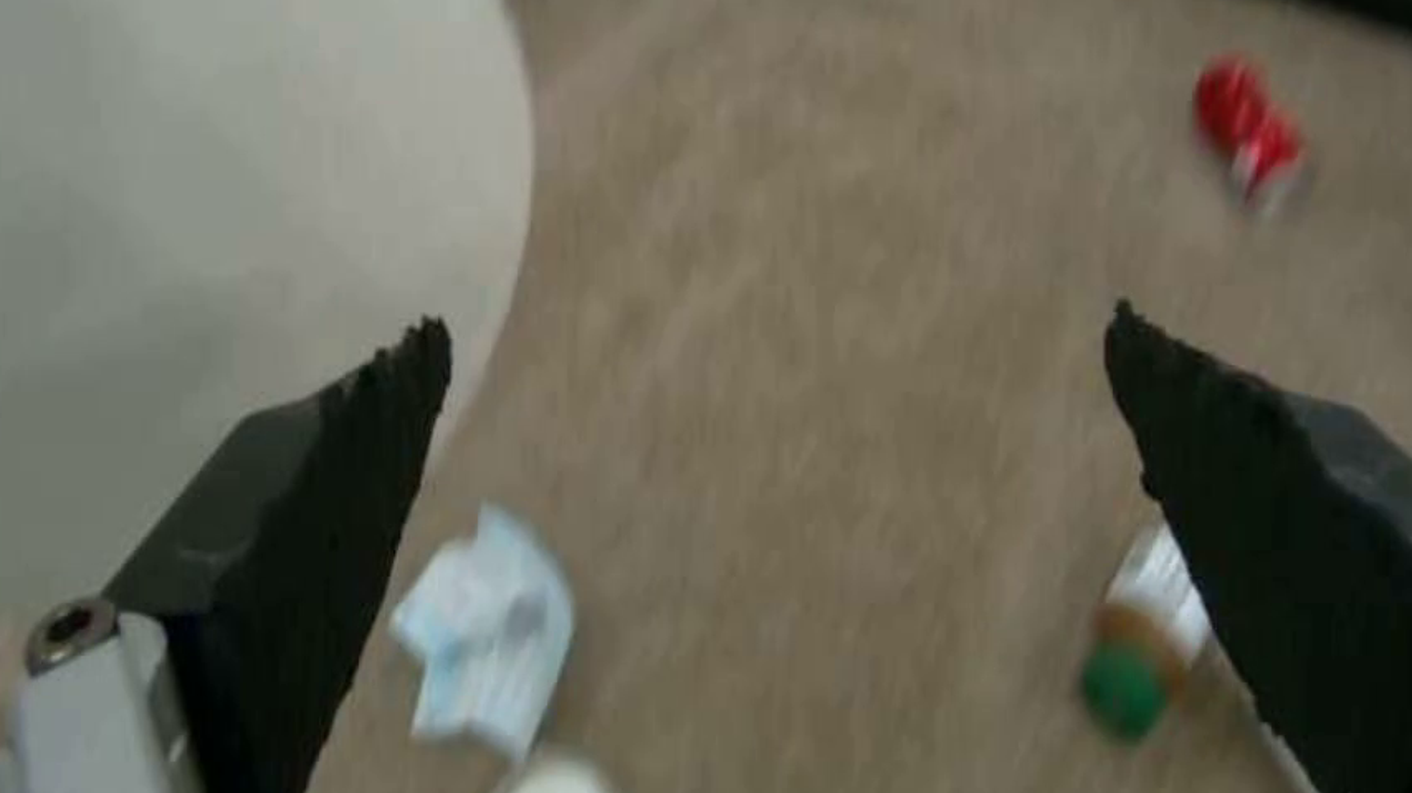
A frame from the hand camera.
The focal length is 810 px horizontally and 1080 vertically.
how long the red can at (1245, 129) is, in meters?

0.120 m

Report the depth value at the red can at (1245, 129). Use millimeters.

720 mm

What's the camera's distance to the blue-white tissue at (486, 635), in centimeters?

50.8 cm

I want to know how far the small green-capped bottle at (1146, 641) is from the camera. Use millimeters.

449 mm

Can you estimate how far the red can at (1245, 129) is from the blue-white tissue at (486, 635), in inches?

28.2 in

